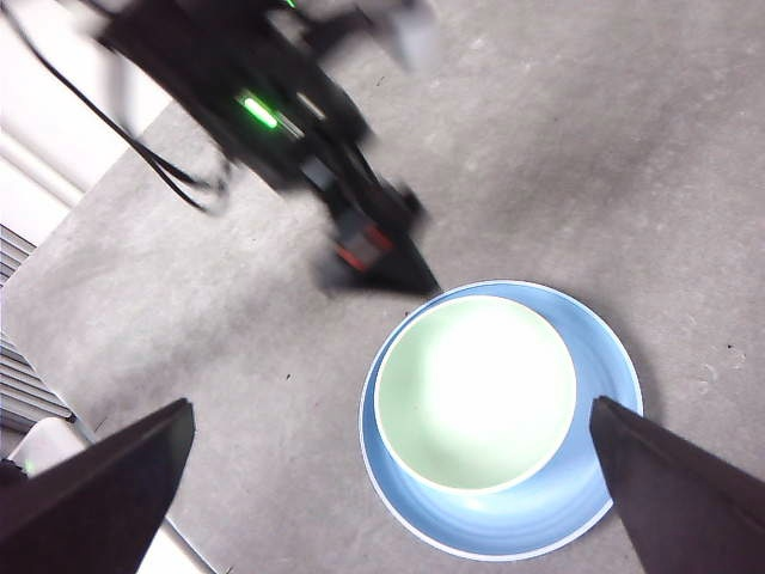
to get to the plate near [548, 488], which way does the gripper go and how far on each axis 10.3 centimetres to the right, 18.5 centimetres down, 18.3 centimetres forward
Tell the distance of the fingers tips to the bowl near [475, 392]. approximately 29.6 centimetres
